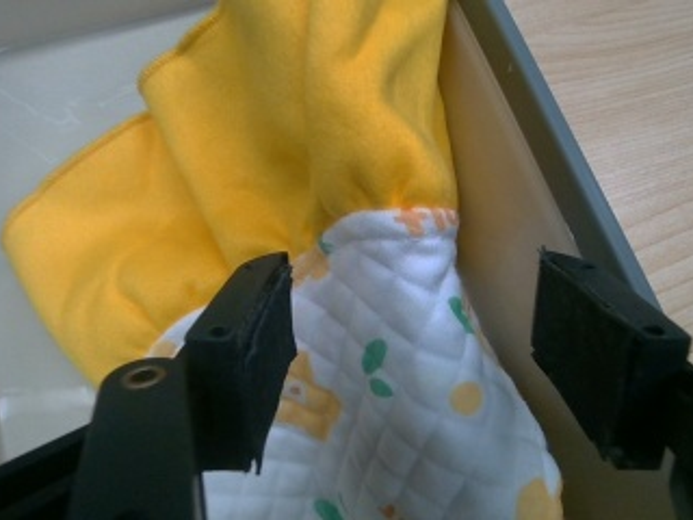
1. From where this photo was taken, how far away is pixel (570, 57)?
22.1 centimeters
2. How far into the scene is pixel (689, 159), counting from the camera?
20.8 centimeters
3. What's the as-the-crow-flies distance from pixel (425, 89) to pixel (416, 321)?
5.7 centimeters
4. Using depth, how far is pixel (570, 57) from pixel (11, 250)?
24.7 centimeters
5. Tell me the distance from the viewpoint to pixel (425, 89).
11.4 centimeters
